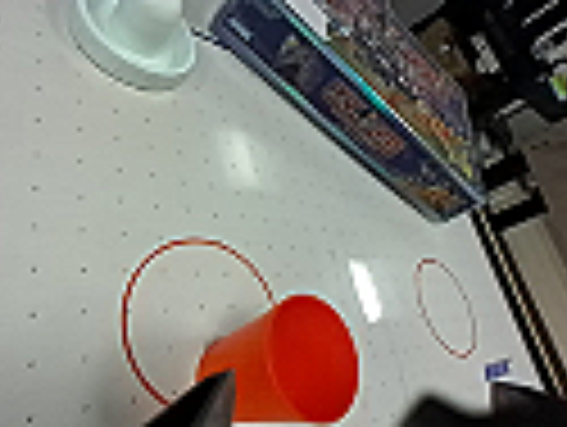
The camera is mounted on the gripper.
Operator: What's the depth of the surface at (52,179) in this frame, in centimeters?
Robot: 26 cm
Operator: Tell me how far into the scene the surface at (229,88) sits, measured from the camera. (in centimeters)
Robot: 42 cm
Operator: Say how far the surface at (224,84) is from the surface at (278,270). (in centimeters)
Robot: 20 cm
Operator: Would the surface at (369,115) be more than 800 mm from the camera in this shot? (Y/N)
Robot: N
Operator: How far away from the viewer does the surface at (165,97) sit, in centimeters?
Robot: 36 cm
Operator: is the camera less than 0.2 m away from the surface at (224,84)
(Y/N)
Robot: N
